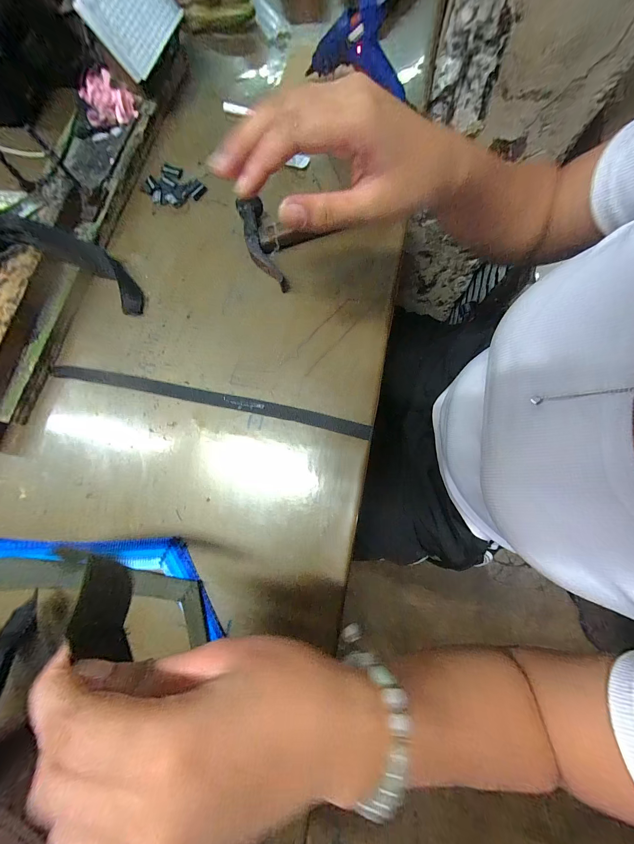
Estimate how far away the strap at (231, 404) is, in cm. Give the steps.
Edge pixels: (54, 366), (370, 433)
Real span ~ 36.4 cm
Span in the image = sqrt((370 - 54)**2 + (433 - 366)**2) = 323 px
Focal length ~ 280 px
Distance = focal length * real span / span in the image = 280 * 36.4 / 323 = 31.6 cm
